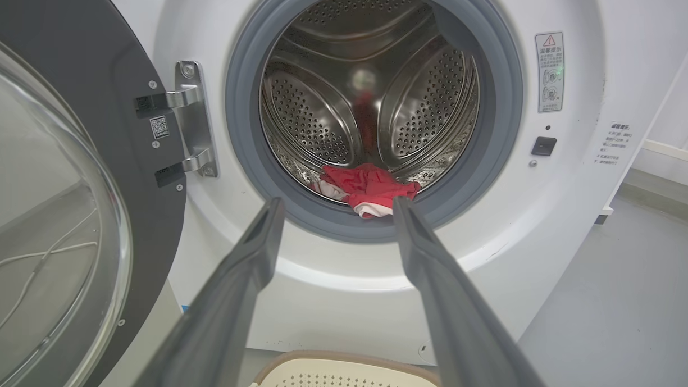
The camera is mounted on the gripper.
From this vantage point, how far off is point (x=166, y=186)? A rough figure will do.
295 mm.
what depth is point (x=582, y=293) at
A rough figure will do.
744 mm.
Which is nearer to the camera, would you say: point (x=632, y=218) or point (x=289, y=125)?
Point (x=289, y=125).
Guess how far point (x=292, y=207) is from the lens. A rough figure will do.
387 mm.
